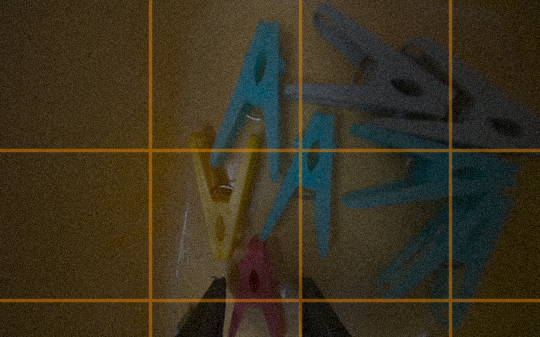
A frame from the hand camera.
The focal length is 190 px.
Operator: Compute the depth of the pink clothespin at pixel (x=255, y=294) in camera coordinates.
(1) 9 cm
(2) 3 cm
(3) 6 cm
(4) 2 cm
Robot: 1
